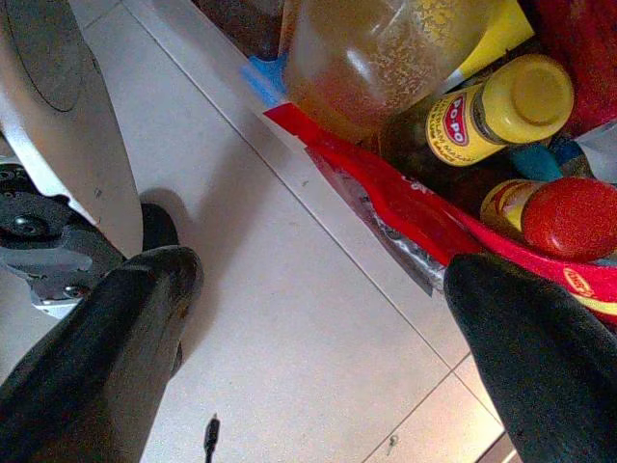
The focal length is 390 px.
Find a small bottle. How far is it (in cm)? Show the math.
Pixel: (525, 101)
Edge pixels: (484, 83), (515, 144)
Size in pixels = √((515 − 484)² + (144 − 83)²) = 68 px
Physical size ≈ 3.2 cm
Depth = focal length × physical size ÷ size in pixels = 390 × 3.2 ÷ 68 = 18.4 cm
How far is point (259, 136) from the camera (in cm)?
54.6
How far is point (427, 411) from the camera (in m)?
0.572
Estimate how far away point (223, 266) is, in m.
0.544
